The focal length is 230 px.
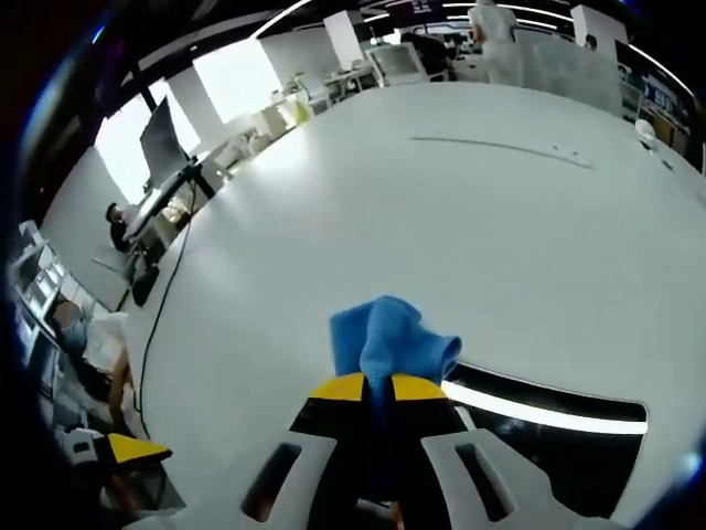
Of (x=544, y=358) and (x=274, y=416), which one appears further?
(x=274, y=416)

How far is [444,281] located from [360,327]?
0.076m

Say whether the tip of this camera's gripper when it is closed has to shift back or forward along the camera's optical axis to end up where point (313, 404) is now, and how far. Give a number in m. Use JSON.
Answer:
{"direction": "back", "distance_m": 0.053}

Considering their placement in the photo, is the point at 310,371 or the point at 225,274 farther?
the point at 225,274

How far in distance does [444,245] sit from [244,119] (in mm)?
5280

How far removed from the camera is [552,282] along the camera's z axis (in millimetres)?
136

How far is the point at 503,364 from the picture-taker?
117 mm

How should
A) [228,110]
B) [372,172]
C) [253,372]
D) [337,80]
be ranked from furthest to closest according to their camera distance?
[228,110] > [337,80] > [372,172] > [253,372]

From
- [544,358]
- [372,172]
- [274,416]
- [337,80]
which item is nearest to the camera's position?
[544,358]

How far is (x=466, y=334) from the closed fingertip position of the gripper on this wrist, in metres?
0.054

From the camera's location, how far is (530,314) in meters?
0.130

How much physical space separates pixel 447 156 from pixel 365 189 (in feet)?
0.399

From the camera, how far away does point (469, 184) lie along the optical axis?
0.225 metres

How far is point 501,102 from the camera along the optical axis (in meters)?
0.403

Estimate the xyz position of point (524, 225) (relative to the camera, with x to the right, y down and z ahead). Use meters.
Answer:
(0.140, -0.040, 0.173)

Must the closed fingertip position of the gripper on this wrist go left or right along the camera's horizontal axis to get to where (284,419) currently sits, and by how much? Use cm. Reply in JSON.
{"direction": "left", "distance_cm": 7.1}

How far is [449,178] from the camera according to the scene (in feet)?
0.791

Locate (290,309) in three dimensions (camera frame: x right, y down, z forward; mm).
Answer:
(-66, 34, 190)

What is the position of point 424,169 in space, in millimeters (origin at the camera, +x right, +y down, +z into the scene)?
(69, -124, 264)

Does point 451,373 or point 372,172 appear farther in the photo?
point 372,172

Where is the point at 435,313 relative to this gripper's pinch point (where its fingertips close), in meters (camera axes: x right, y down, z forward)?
(0.034, -0.026, 0.026)

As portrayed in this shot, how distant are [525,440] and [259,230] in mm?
344

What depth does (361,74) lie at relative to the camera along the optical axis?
9.468 ft

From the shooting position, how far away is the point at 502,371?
0.377ft

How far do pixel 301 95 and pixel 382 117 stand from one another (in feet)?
11.499

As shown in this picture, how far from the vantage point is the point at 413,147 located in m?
0.311

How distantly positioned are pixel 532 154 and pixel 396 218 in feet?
0.756
